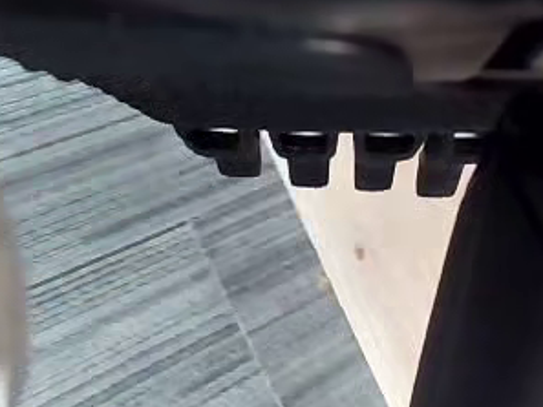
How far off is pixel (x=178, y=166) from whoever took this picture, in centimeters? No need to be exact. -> 58 cm
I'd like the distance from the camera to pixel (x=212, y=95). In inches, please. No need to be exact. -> 3 in
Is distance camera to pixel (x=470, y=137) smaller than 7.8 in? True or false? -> true
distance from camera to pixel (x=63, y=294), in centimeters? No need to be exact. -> 54 cm
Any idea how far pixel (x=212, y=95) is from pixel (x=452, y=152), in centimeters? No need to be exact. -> 5 cm
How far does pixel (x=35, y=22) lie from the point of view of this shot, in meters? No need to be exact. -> 0.06 m
